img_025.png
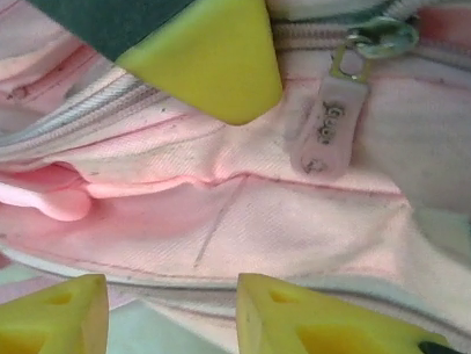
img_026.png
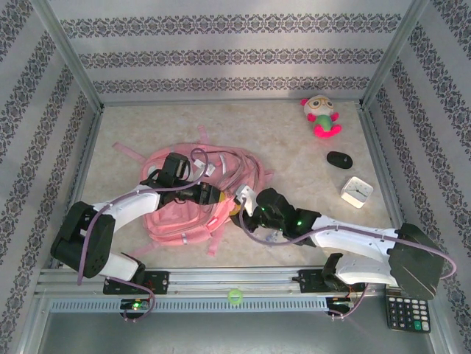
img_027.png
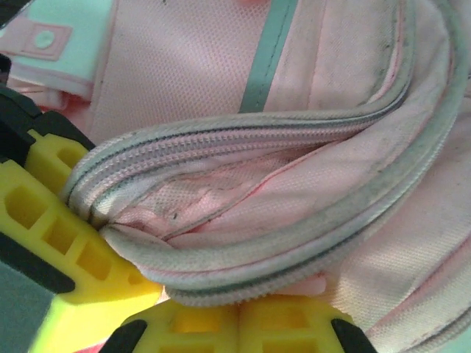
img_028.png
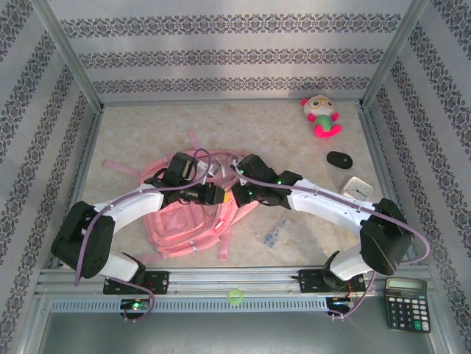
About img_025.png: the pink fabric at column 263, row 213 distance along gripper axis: 4.1 centimetres
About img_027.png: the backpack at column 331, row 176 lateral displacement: 2.4 centimetres right
